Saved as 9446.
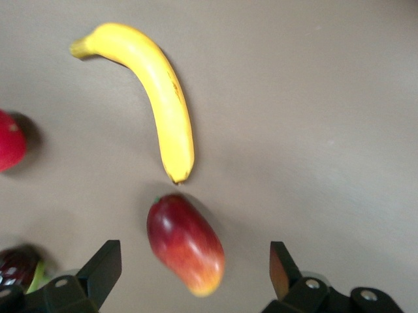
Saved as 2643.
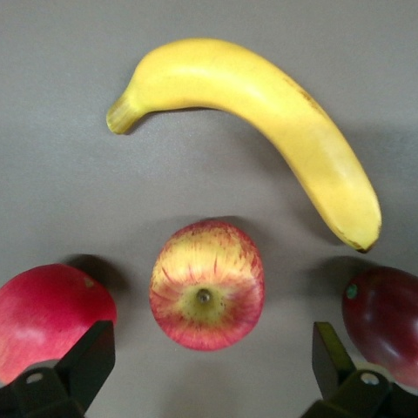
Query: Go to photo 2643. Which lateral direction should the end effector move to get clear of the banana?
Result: left
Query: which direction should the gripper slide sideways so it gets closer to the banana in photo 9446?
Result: left
